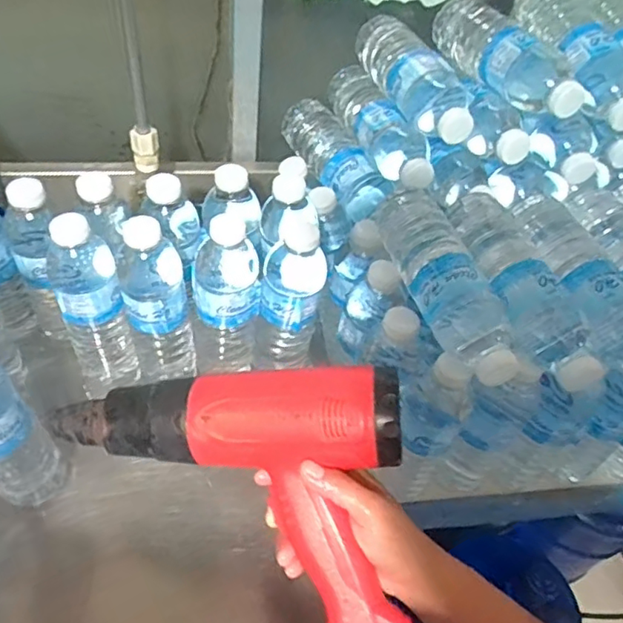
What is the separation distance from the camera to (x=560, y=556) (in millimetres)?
1295

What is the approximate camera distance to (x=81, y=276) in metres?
0.526

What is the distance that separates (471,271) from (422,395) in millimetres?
118

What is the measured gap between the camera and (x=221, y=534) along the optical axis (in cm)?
55.6

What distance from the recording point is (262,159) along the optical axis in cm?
78.7

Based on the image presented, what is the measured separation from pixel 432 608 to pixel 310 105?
1.782 ft

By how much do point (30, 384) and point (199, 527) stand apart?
34.2 cm

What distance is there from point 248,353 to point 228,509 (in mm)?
175

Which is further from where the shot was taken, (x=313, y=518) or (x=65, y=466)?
(x=65, y=466)

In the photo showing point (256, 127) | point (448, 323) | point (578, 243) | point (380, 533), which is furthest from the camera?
point (256, 127)

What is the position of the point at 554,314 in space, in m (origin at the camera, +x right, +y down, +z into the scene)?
(0.193, 0.002, 0.470)

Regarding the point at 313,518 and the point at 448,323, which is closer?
the point at 313,518

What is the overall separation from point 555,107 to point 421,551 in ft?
1.321

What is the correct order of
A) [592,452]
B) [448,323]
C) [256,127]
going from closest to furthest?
[448,323]
[592,452]
[256,127]

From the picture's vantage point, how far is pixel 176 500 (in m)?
0.569

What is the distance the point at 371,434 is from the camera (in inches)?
15.35

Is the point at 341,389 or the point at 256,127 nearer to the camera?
the point at 341,389

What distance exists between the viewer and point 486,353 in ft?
1.494

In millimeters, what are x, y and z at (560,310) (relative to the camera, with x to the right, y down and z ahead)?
(198, -1, 471)

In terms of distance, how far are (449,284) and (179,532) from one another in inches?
13.47

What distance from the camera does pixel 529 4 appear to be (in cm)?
66.2

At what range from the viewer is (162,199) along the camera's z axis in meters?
0.544

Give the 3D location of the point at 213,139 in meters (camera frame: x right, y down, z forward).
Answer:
(-0.132, -0.232, 0.796)
